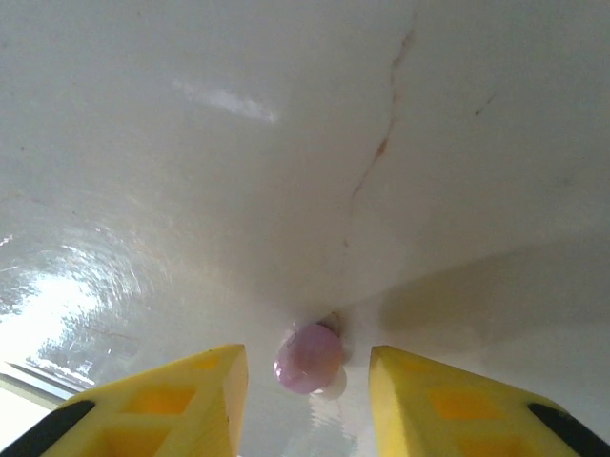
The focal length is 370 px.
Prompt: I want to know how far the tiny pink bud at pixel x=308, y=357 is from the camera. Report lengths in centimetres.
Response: 9.8 centimetres

